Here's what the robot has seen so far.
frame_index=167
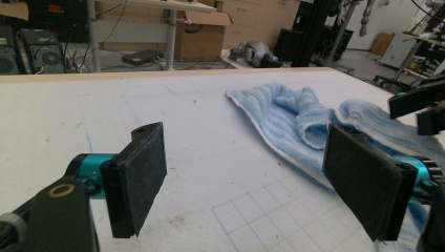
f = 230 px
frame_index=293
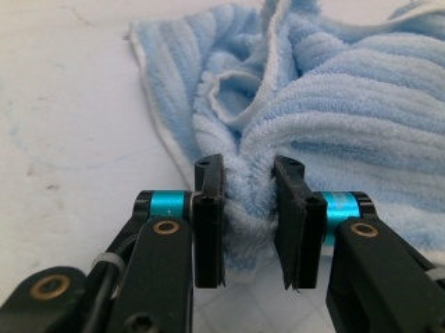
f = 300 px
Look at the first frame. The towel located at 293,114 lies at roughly 0.354 metres from the camera.
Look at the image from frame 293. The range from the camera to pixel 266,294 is 0.116 metres.
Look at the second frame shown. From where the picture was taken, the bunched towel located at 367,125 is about 0.132 metres away.
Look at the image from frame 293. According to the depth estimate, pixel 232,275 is 0.099 metres from the camera.
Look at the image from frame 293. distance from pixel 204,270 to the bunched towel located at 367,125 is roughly 0.098 metres
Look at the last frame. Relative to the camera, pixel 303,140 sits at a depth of 0.137 metres.
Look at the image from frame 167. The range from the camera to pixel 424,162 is 0.072 metres.
